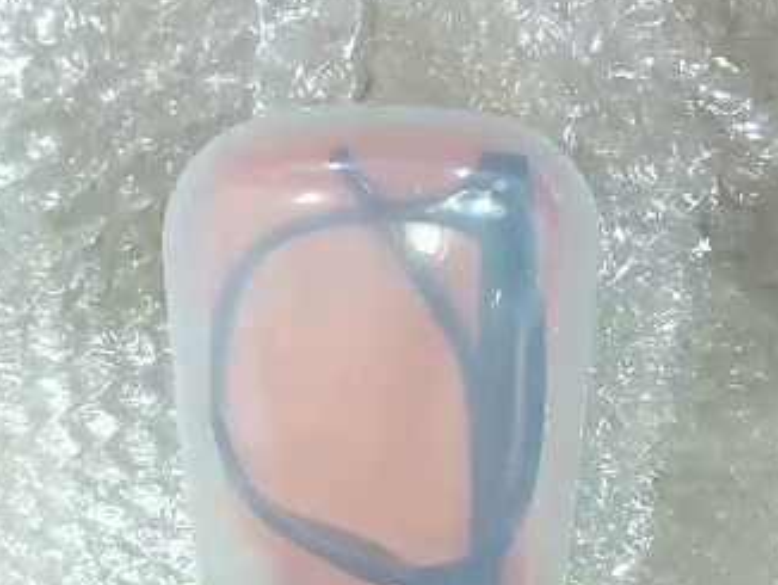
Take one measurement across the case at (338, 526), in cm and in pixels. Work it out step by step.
Actual size ~ 5.7 cm
Edge pixels: (194, 526), (569, 526)
Apparent size = 569 - 194 = 375 px
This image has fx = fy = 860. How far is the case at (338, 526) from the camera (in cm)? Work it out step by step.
Depth = focal length * actual size / apparent size = 860 * 5.7 / 375 = 13.1 cm
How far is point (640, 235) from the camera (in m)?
0.152
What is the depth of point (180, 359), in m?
0.121
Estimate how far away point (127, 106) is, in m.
0.136
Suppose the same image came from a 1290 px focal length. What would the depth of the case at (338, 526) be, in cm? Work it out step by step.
Depth = focal length * actual size / apparent size = 1290 * 5.7 / 375 = 19.6 cm
